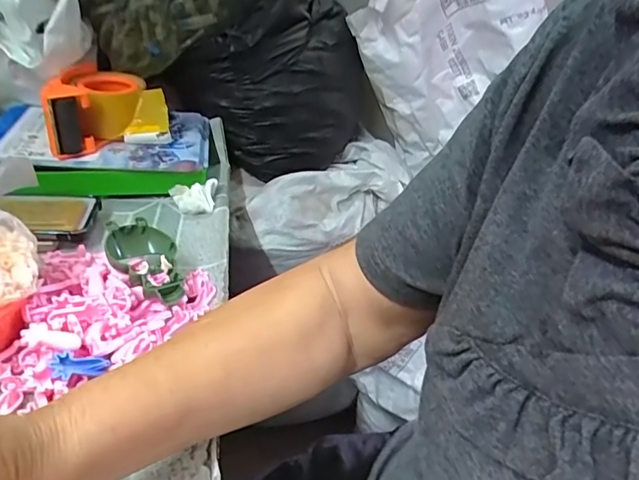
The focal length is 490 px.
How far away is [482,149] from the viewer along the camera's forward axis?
0.856 ft

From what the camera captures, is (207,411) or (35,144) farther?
(35,144)

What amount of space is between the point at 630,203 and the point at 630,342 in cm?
5.1

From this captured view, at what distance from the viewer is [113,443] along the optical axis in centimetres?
22.9

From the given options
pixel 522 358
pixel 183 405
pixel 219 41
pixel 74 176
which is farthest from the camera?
pixel 219 41

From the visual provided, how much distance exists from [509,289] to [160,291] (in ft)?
0.941

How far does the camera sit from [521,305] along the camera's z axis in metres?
0.232

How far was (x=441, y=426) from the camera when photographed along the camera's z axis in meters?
0.255

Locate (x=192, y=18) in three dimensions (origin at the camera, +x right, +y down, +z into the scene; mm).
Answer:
(-148, -258, 578)

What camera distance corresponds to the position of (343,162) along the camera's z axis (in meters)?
0.815

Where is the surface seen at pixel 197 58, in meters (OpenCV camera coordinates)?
(-0.155, -0.230, 0.629)

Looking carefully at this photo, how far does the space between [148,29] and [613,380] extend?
0.572m

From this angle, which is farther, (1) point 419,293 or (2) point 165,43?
(2) point 165,43

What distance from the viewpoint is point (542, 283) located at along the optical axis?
226 mm

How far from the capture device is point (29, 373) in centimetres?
33.4

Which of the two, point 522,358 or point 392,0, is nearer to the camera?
point 522,358

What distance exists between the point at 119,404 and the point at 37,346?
0.156 metres

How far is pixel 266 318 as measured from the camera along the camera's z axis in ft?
1.013

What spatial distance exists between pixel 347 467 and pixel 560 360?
0.903 ft

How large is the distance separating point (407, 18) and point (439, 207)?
0.536 m

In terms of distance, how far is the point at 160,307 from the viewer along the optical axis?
420mm

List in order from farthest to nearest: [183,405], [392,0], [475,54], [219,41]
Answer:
[475,54], [392,0], [219,41], [183,405]

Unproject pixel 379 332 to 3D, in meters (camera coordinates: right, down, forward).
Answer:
(0.041, 0.063, 0.341)
